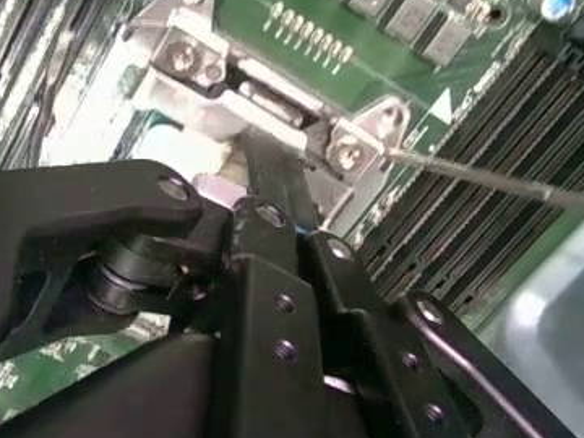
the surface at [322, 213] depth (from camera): 16 centimetres.
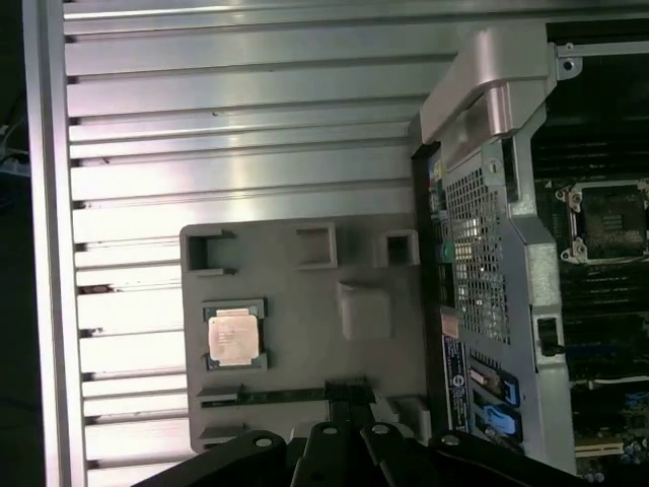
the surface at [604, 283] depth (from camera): 36 centimetres.
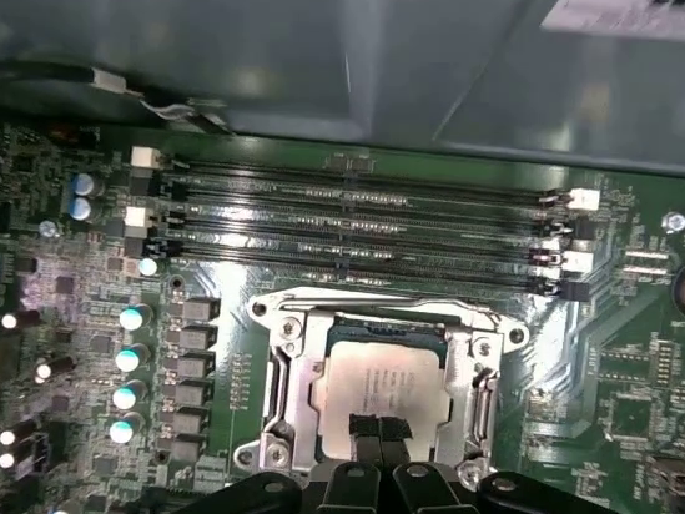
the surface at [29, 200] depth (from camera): 19 centimetres.
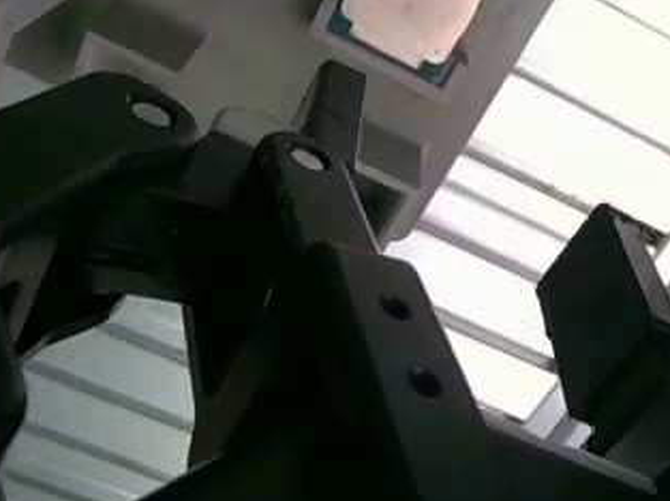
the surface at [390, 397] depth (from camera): 7 centimetres.
